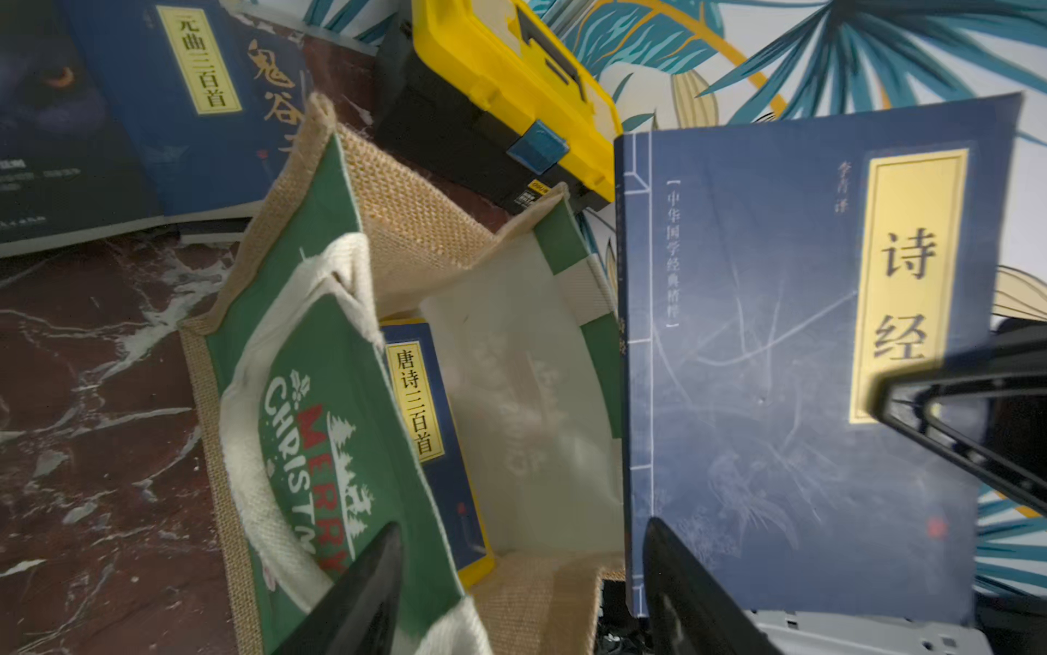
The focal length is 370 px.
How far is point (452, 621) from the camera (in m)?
0.117
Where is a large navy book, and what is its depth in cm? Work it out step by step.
Position in the image: (808, 239)
Edges: (807, 610), (818, 118)
Span in the image = √((818 − 807)² + (610 − 118)²) = 492 px
True span ≈ 18.1 cm
Depth = focal length × true span / span in the image = 370 × 18.1 / 492 = 13.6 cm
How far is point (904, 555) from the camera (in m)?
0.144
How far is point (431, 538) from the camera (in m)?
0.121
